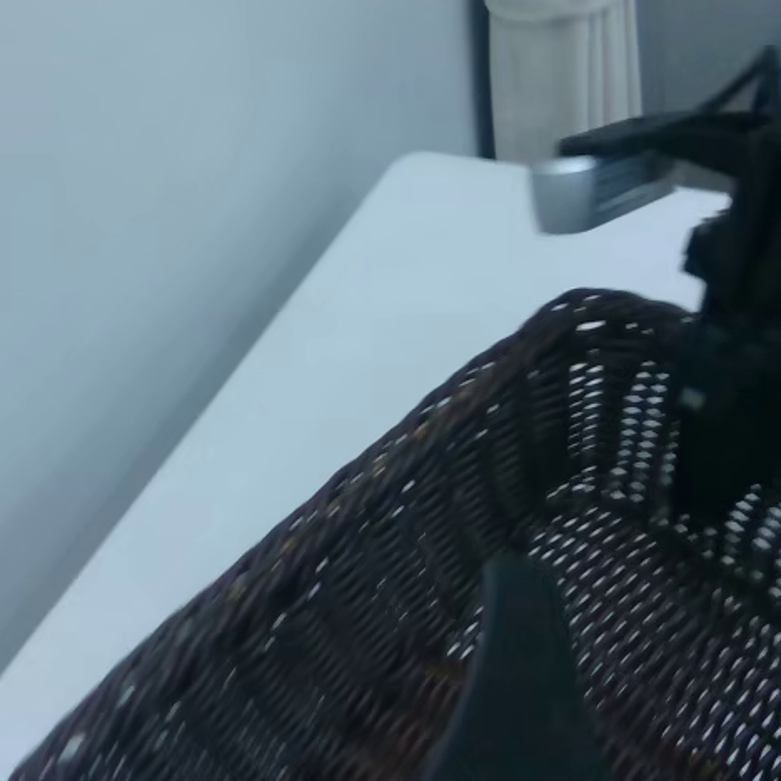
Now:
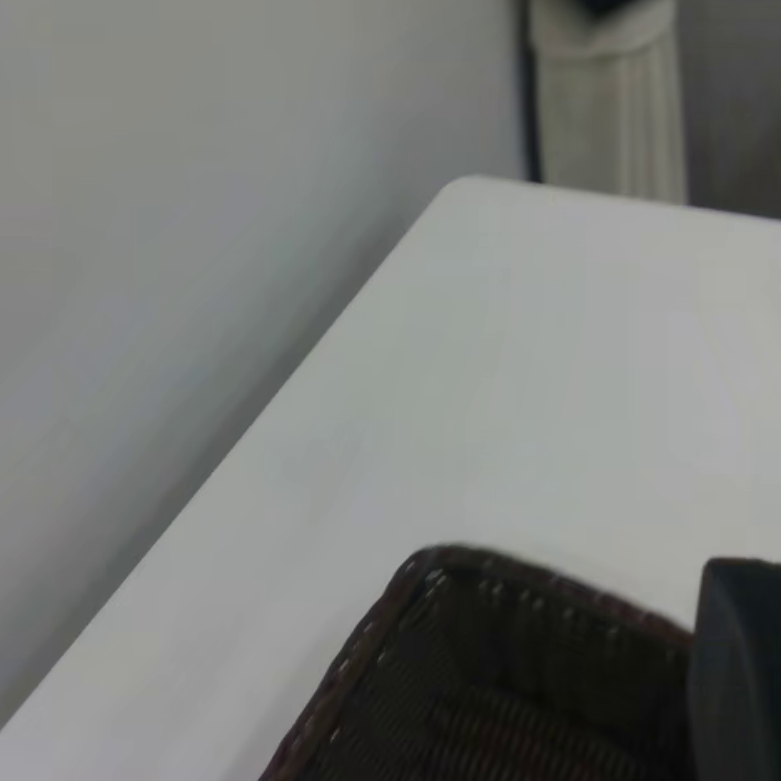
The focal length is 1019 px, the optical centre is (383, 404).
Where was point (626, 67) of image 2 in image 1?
[583, 29]
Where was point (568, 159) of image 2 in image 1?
[522, 132]
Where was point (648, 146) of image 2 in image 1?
[608, 116]
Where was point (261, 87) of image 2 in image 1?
[183, 61]
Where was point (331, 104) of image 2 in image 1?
[264, 78]
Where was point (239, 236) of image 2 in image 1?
[166, 231]
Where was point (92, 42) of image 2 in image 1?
out of view
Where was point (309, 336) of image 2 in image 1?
[251, 337]
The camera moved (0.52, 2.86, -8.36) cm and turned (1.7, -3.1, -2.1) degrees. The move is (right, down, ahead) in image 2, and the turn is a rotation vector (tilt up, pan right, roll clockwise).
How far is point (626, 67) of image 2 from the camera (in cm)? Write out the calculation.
Same point in image 1: (583, 29)
Lens distortion: small
Corrected for the turn = (583, 29) rotated by (-1.7, 3.1, 2.1) degrees = (652, 67)
Parallax in x = 652 − 626 = 26 px
Pixels from centre = 652 − 383 = 269 px
Depth = (focal length × move right − pixels from centre × move ahead) / parallax = (1019 × 0.52 − 269 × (-8.36)) / 26 = (529.88 − (-2248.84)) / 26 = 2778.72 / 26 = 106.9 cm
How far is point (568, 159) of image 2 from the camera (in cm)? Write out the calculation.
Same point in image 1: (522, 132)
Lens distortion: small
Corrected for the turn = (522, 132) rotated by (-1.7, 3.1, 2.1) degrees = (587, 168)
Parallax in x = 587 − 568 = 19 px
Pixels from centre = 587 − 383 = 204 px
Depth = (focal length × move right − pixels from centre × move ahead) / parallax = (1019 × 0.52 − 204 × (-8.36)) / 19 = (529.88 − (-1705.44)) / 19 = 2235.32 / 19 = 117.6 cm
